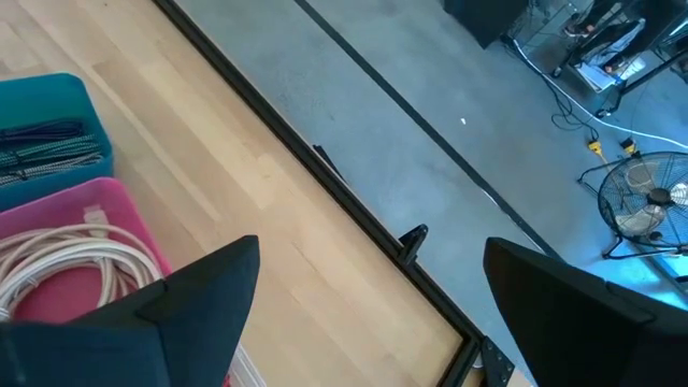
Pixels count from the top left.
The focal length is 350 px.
Operator: to line up with the pink bin seen at (x=66, y=296), should the gripper go left or right?
Robot: left
Operator: If the goal is alignment with the black frame rail seen at (x=400, y=252), is the correct sideways move for the gripper right or left?
Robot: right
Operator: So to get the black frame rail seen at (x=400, y=252) to the pink bin seen at (x=66, y=296), are we moving it closer to the camera or farther from the camera?
Robot: closer
